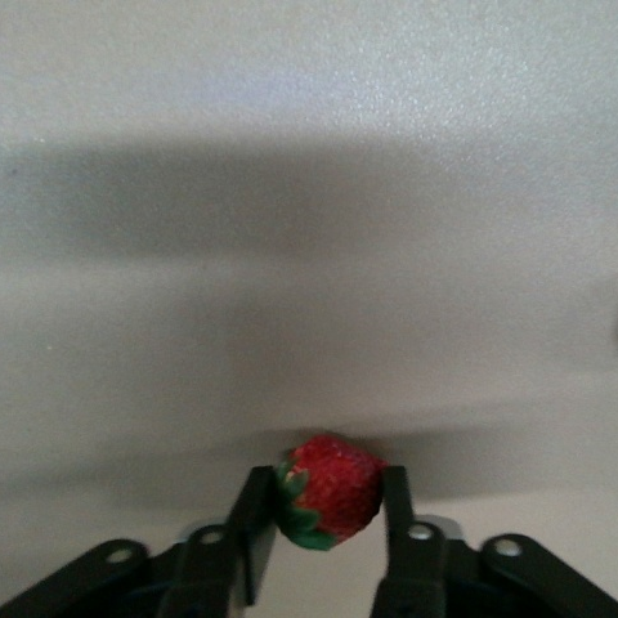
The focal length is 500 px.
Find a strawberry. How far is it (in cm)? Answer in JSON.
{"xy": [327, 477], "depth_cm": 13.9}
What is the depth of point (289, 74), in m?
0.124
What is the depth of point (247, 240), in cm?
13.6
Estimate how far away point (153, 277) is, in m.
0.138
